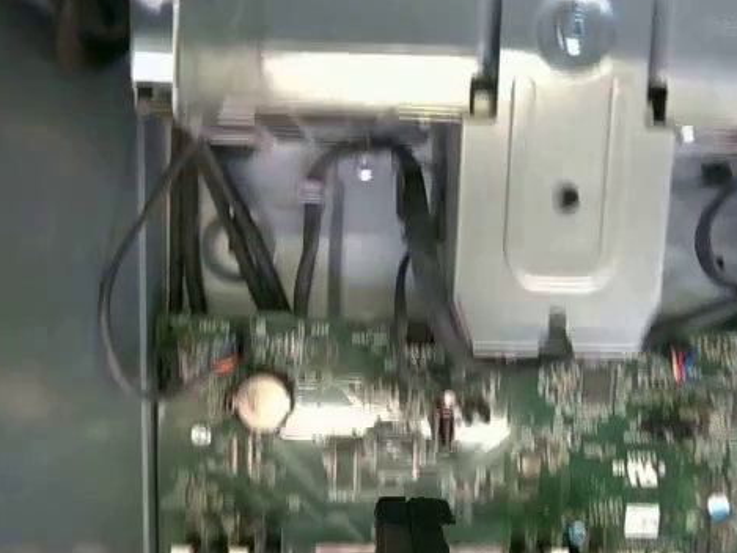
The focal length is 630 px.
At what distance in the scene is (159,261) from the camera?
0.758ft

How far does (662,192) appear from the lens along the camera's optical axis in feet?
0.464

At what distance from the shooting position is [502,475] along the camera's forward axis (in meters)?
0.235

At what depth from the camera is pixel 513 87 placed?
0.453 ft

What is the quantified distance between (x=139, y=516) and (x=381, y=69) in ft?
0.600

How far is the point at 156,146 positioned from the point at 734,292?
210 millimetres

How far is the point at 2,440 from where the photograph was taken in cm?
22.7

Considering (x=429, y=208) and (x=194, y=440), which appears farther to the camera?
(x=194, y=440)

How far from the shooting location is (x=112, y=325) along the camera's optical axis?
19.2cm

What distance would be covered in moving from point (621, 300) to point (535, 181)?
0.034m

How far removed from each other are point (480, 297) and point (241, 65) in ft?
0.245

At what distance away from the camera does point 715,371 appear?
0.231 m

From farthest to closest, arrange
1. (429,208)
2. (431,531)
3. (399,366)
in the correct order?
1. (399,366)
2. (429,208)
3. (431,531)

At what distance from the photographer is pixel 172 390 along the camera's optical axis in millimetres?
230

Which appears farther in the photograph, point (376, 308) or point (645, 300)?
point (376, 308)

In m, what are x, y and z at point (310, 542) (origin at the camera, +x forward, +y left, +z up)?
(0.237, 0.022, -0.102)

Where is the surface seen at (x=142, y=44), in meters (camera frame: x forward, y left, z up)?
(0.138, 0.050, 0.051)

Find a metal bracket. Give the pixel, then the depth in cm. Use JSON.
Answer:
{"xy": [563, 200], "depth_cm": 14.1}
